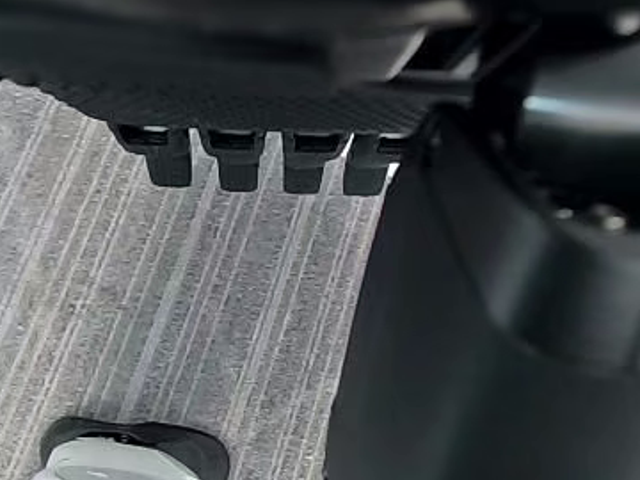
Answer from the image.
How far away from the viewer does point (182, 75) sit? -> The depth is 60 mm.
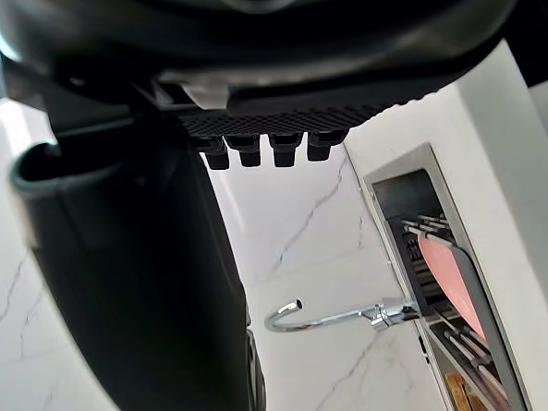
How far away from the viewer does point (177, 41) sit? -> The depth is 44 mm.
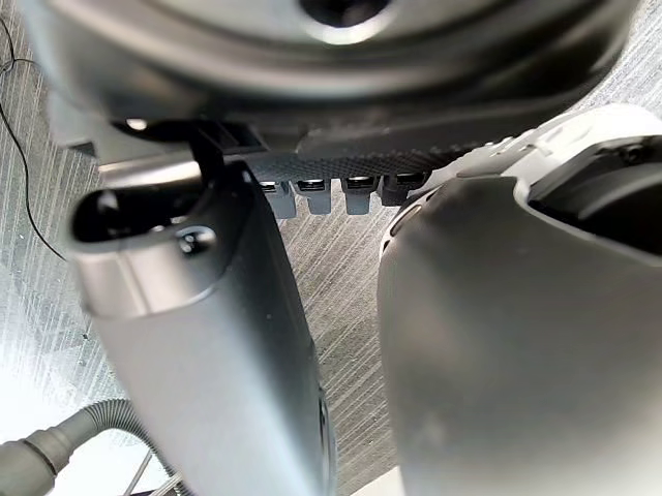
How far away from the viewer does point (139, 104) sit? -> The depth is 45 mm.
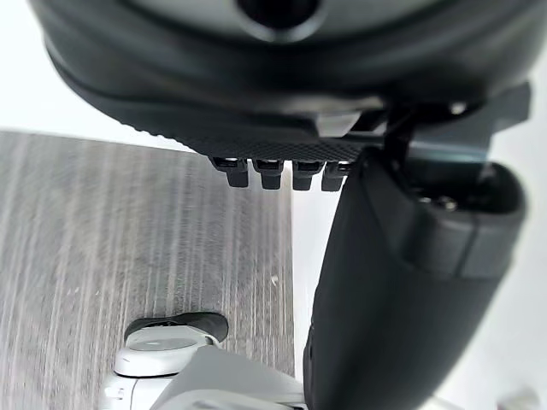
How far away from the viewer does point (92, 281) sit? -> The depth is 523 mm.
